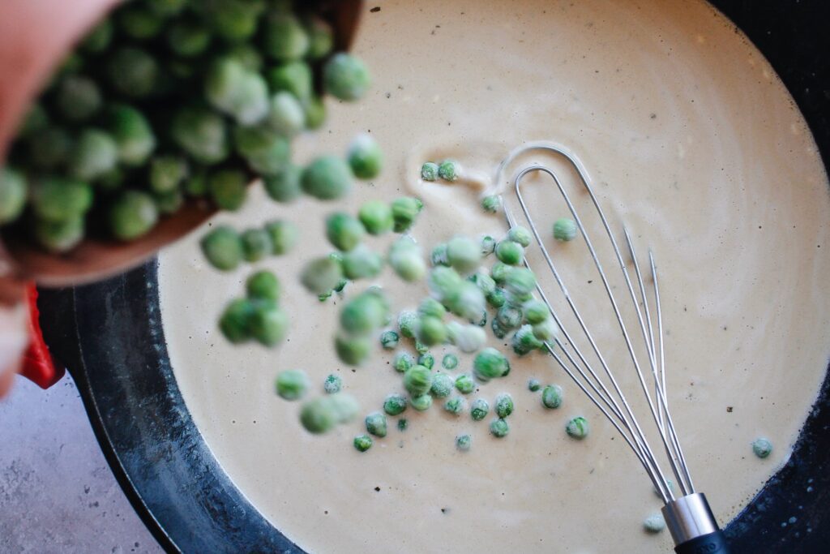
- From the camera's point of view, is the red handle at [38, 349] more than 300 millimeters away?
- Yep
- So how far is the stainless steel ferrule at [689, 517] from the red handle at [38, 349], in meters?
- 0.243 meters
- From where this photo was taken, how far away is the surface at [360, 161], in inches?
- 13.7 inches
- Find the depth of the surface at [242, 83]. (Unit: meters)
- 0.298 meters
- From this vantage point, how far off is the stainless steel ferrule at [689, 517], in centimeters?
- 40.3 centimeters
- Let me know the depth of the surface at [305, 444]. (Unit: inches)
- 18.7 inches
